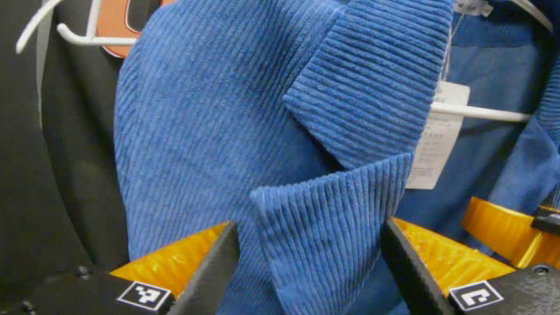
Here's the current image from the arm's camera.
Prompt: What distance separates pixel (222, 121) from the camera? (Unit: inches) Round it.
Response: 5 in.

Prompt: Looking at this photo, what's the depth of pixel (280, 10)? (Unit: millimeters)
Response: 116 mm.

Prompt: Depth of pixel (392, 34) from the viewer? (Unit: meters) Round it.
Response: 0.10 m.

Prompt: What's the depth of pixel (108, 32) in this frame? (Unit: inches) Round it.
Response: 21 in.

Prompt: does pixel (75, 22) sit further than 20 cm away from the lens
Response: Yes.

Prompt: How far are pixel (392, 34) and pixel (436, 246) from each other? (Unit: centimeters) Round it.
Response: 10 cm.

